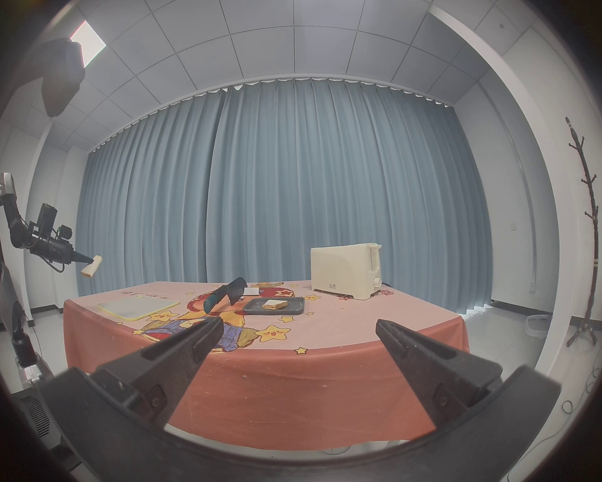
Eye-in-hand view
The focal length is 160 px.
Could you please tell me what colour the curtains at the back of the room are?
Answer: Greyish blue
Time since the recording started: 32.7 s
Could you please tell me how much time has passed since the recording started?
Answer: 32.7 s
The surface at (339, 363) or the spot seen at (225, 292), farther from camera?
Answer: the spot seen at (225, 292)
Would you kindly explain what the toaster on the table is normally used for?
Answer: It is normally used for browning slices of bread with heat.
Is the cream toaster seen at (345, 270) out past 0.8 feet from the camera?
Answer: yes
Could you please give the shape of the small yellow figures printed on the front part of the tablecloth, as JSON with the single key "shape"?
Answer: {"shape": "star"}
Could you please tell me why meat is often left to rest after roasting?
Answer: Resting helps the meat keep its juices when it is carved.
